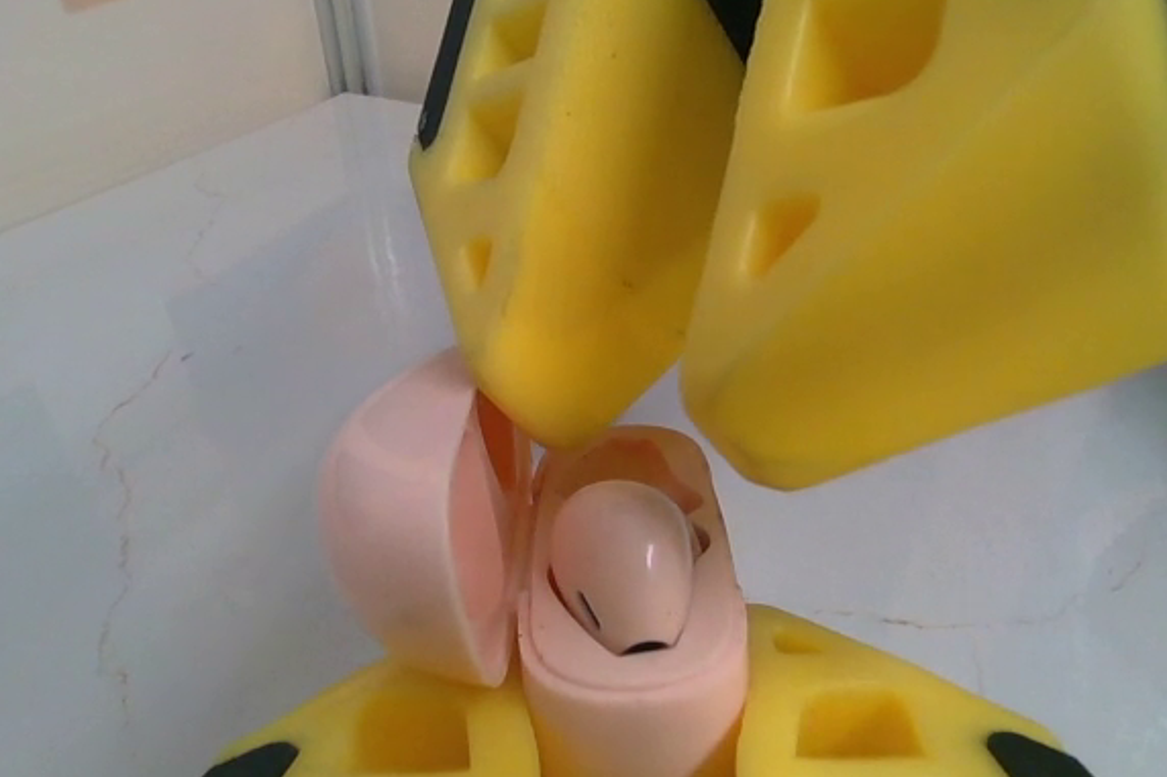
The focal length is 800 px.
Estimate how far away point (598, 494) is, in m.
0.072
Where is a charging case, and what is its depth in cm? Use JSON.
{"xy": [619, 714], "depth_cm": 6.1}
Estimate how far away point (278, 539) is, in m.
0.306
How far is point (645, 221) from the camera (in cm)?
8.7
